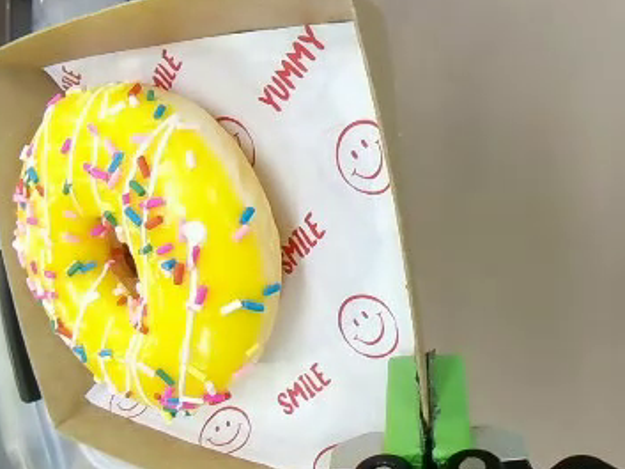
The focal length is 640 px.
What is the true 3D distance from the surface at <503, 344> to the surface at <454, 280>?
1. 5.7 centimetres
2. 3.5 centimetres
1

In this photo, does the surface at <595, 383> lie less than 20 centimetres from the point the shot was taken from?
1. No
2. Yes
1

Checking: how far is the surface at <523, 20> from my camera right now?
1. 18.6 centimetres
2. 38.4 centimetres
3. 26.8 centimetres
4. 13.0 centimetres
2

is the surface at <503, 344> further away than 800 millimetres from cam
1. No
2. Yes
1

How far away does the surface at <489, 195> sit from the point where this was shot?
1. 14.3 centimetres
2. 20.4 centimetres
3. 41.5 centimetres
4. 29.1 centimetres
3

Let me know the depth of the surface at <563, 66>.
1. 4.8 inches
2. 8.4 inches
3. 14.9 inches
3

